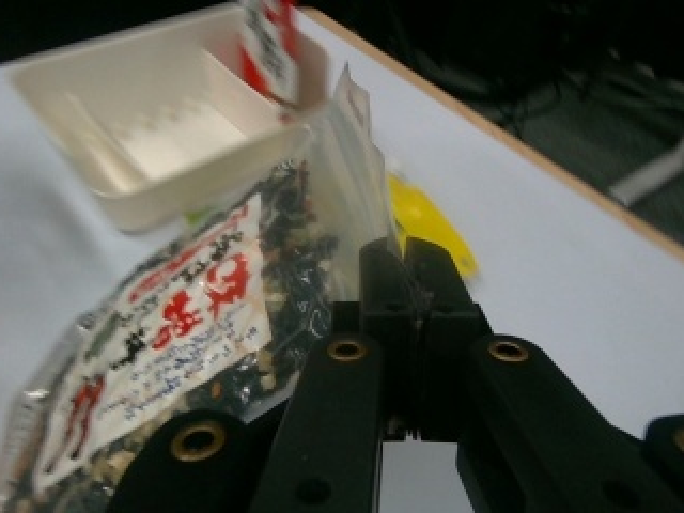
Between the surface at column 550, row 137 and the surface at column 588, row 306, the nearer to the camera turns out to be the surface at column 588, row 306.
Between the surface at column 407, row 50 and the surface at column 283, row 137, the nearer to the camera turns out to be the surface at column 283, row 137.
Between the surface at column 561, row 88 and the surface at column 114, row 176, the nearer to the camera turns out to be the surface at column 114, row 176.
